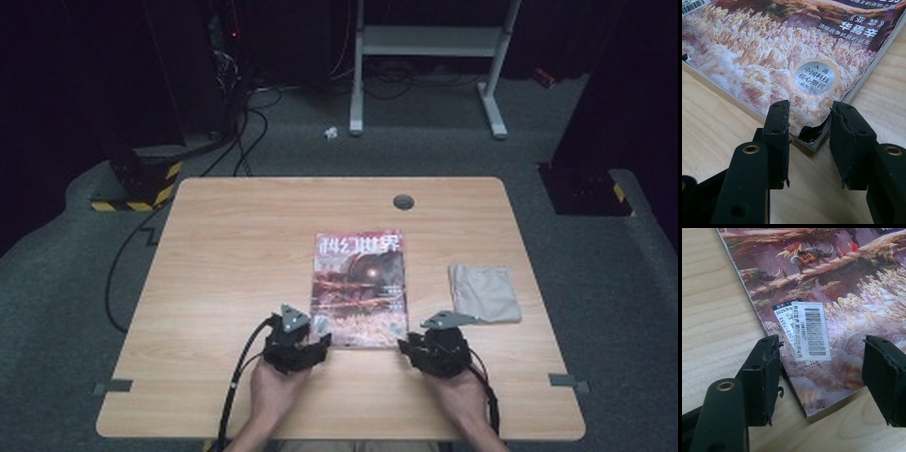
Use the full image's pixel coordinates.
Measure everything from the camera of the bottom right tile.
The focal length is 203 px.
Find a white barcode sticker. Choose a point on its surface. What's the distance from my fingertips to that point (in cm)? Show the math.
Where the fingertips would meet: pixel (819, 353), depth ~ 11.4 cm
White barcode sticker: pixel (814, 332), depth ~ 10.9 cm
Ahead = object depth - fingertip depth = 10.9 - 11.4 = -0.5 cm
Right of the fingertips ~ -0.3 cm
Down from the fingertips ~ -1.2 cm
Straight-line distance = sqrt(ahead**2 + right**2 + down**2) = sqrt((-0.5)**2 + (-0.3)**2 + (-1.2)**2) = 1.3 cm
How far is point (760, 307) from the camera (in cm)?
11.5
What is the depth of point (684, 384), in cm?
10.3
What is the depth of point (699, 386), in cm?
10.4
